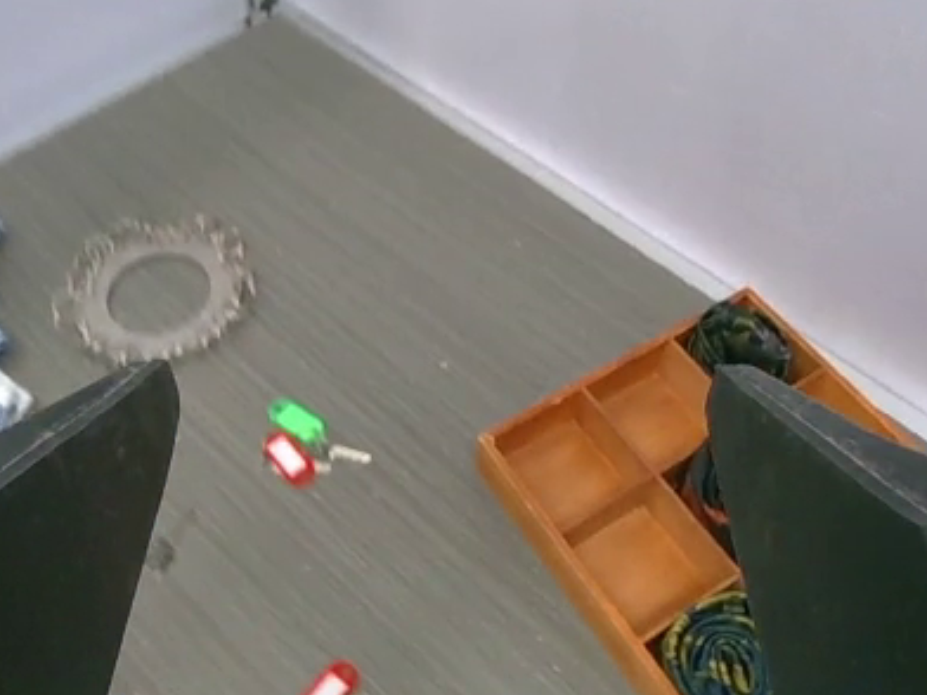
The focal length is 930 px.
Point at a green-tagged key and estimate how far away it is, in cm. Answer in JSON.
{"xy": [284, 414], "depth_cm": 71.2}
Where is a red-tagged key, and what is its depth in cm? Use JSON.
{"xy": [336, 681], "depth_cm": 58.9}
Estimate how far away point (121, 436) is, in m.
0.127
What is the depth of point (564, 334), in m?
0.773
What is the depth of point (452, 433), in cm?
71.2
